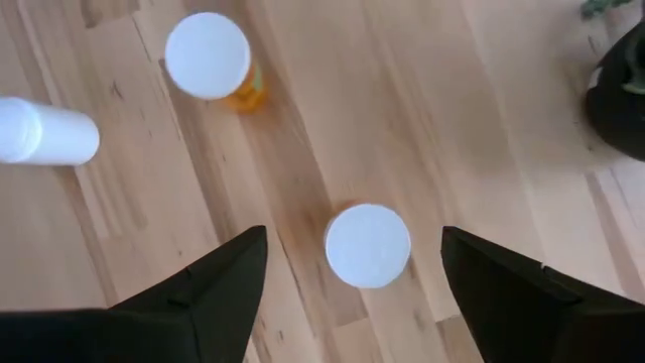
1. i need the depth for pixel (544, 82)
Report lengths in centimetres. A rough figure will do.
23 centimetres.
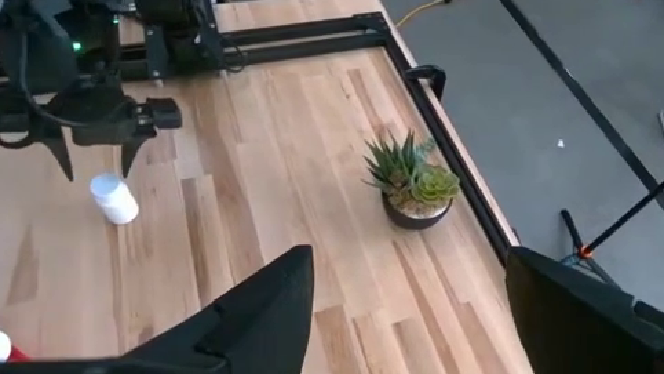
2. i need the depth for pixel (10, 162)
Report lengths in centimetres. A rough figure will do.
68 centimetres.
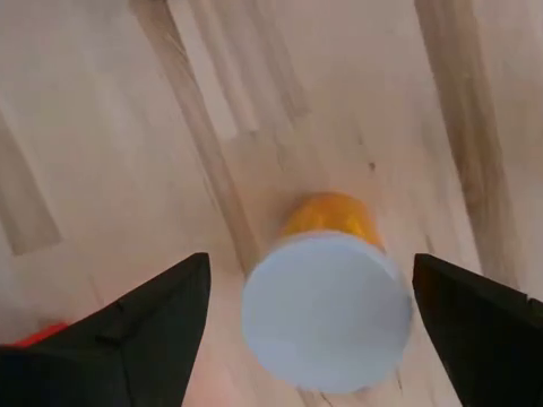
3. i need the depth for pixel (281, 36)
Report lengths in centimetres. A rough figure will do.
14 centimetres.
